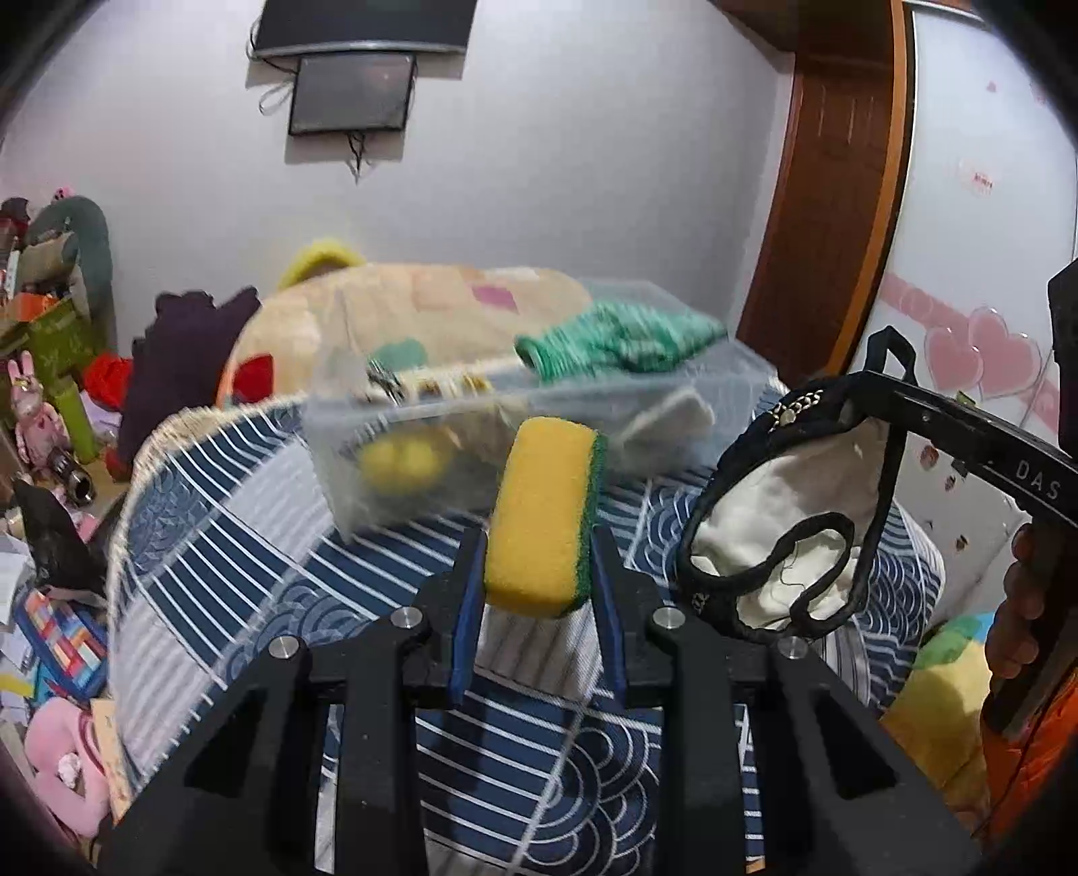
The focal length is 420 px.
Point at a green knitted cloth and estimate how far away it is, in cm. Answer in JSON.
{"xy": [615, 335], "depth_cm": 21.6}
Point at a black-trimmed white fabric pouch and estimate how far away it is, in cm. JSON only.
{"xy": [780, 540], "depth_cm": 15.6}
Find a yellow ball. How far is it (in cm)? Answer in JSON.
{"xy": [405, 463], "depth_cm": 17.4}
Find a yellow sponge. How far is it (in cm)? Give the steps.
Pixel: (544, 509)
Opposite edges: (493, 512), (592, 522)
Span in the image = sqrt((592 - 493)^2 + (522 - 512)^2) = 100 px
Physical span: about 2.9 cm
Distance = focal length * physical span / span in the image = 420 * 2.9 / 100 = 12.2 cm
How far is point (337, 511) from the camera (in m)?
0.174
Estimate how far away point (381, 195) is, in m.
1.173
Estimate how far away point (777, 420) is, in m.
0.166
